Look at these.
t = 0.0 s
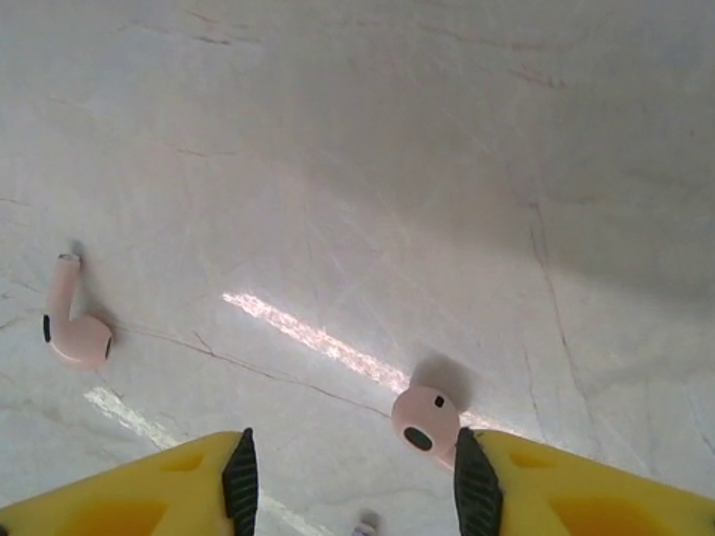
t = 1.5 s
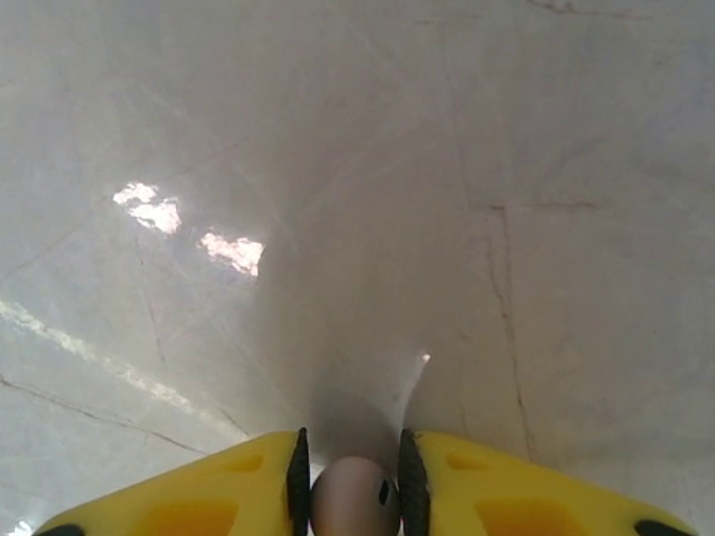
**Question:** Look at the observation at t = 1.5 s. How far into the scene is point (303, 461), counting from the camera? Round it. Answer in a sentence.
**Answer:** The distance from the camera to point (303, 461) is 9 cm.

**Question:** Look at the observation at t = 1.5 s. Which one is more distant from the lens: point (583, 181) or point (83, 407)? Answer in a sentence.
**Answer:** Comparing point (583, 181) with point (83, 407), the object at greater depth is point (83, 407).

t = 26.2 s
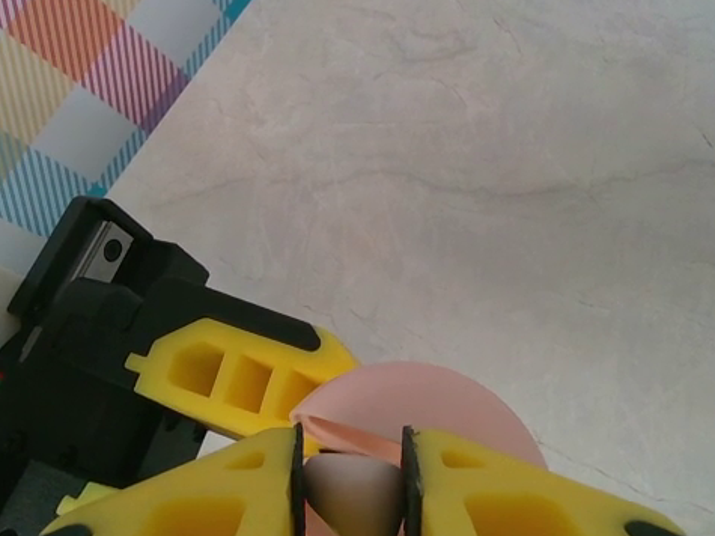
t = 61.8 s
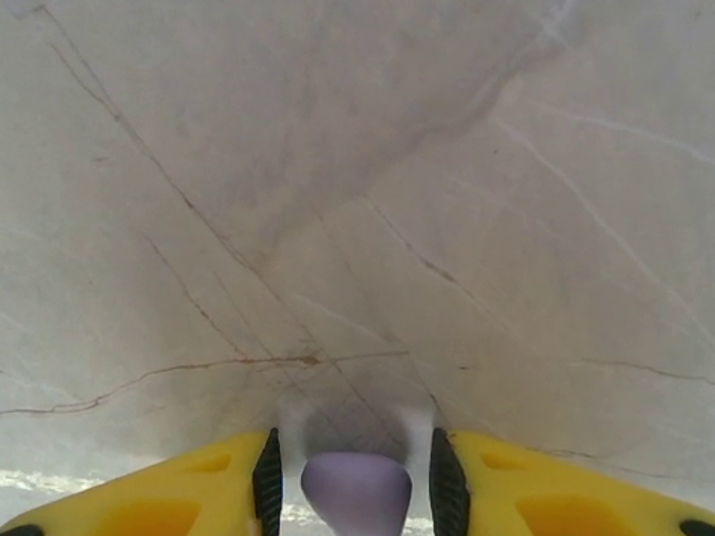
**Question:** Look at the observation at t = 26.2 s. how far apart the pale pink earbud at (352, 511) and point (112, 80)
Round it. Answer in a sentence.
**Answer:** A straight line from the pale pink earbud at (352, 511) to point (112, 80) would be 68 cm long.

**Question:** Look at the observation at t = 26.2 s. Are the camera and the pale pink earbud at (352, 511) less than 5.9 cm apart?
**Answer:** No.

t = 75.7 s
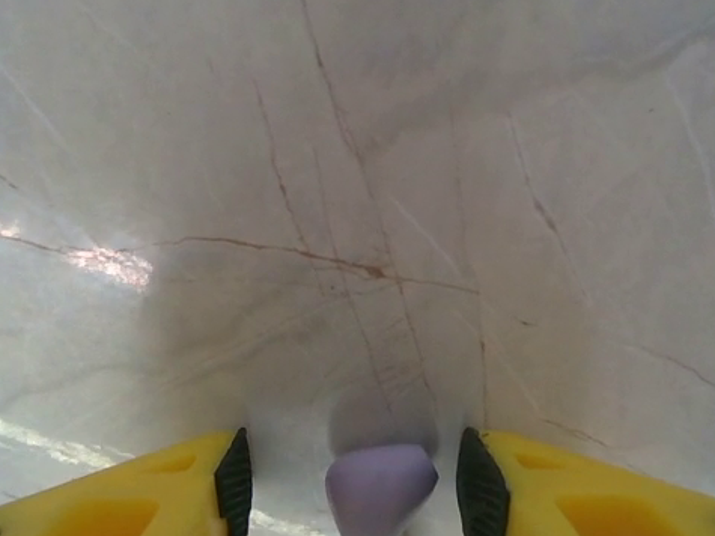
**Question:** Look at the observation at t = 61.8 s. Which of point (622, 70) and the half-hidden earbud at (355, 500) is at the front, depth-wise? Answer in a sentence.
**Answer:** Between point (622, 70) and the half-hidden earbud at (355, 500), the one more in the foreground is point (622, 70).

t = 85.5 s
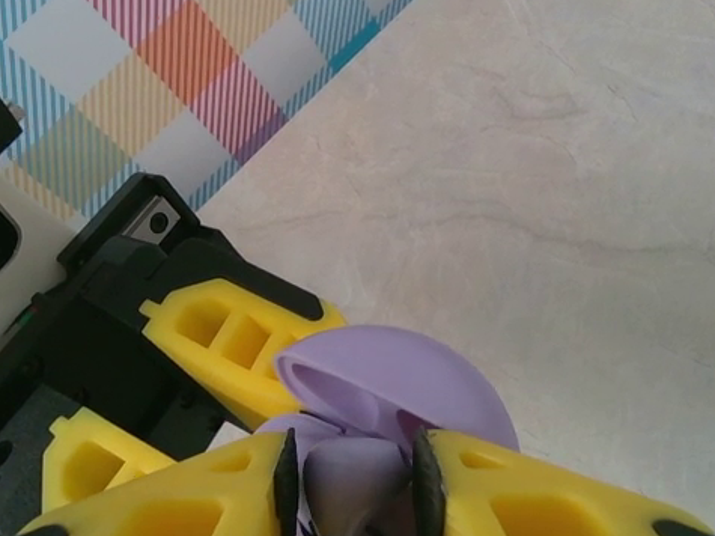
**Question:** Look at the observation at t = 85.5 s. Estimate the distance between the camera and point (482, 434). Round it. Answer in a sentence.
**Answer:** The depth of point (482, 434) is 9 cm.

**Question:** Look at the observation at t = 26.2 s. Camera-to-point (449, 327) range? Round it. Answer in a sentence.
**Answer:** The distance from the camera to point (449, 327) is 37 cm.

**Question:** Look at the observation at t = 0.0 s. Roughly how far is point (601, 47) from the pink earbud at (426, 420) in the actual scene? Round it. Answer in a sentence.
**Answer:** Between point (601, 47) and the pink earbud at (426, 420), the distance is 8 cm.

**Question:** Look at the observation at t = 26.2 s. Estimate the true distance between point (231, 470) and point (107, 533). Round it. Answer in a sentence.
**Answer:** Between point (231, 470) and point (107, 533), the distance is 2 cm.

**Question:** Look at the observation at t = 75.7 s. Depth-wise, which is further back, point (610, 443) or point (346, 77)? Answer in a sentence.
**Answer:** Between point (610, 443) and point (346, 77), the object deeper in the scene is point (610, 443).

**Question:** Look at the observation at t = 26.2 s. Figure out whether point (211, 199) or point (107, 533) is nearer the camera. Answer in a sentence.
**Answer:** From the camera's viewpoint, the closer of point (107, 533) and point (211, 199) is point (107, 533).

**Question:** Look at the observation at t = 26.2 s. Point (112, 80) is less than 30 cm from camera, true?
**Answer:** No.

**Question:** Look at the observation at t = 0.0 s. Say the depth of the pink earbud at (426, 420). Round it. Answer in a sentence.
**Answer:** From where the picture was taken, the pink earbud at (426, 420) is about 13 cm away.

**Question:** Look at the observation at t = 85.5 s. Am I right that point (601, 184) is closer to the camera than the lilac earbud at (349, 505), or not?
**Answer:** No.

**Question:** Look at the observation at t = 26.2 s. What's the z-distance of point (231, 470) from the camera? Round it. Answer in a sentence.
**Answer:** The z-distance from the camera to point (231, 470) is 8 cm.

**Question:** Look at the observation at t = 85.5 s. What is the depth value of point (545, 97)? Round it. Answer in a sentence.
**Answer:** From the lens, point (545, 97) is about 50 cm away.

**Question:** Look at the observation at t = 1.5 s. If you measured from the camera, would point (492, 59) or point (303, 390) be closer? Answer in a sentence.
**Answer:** Of the two, point (492, 59) and point (303, 390), the one nearest the camera is point (492, 59).

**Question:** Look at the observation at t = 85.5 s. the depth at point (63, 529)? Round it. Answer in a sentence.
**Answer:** Along the camera's viewing axis, point (63, 529) is 6 cm out.

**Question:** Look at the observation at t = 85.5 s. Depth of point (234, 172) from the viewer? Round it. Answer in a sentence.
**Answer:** Relative to the camera, point (234, 172) sits at a depth of 75 cm.

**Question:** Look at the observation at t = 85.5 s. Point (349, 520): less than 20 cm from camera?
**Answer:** Yes.

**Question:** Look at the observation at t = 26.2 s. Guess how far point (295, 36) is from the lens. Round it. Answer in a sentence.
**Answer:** Looking through the camera, point (295, 36) is about 58 cm away.

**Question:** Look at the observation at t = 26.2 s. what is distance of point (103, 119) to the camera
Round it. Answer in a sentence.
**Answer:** The depth at point (103, 119) is 67 cm.

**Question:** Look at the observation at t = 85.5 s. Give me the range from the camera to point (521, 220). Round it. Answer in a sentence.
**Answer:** From where the picture was taken, point (521, 220) is about 44 cm away.

